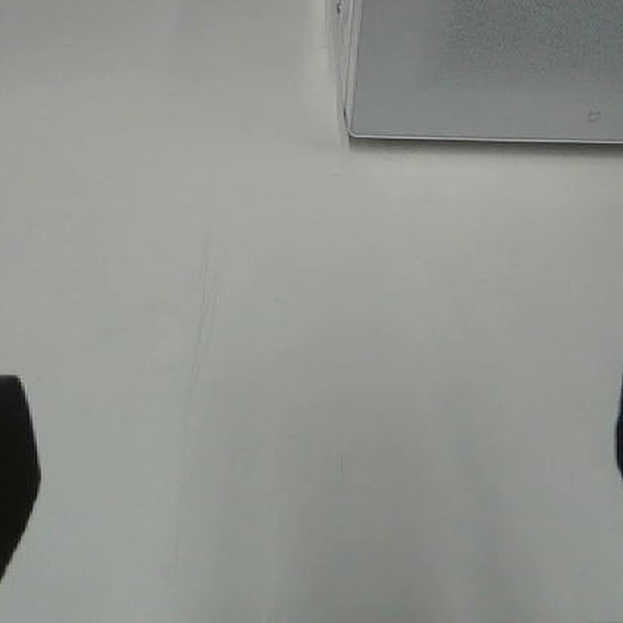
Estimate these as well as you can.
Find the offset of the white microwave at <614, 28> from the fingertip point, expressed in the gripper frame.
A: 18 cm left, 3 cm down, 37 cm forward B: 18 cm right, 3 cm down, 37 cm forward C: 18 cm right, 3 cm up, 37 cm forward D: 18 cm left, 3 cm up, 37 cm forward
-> C
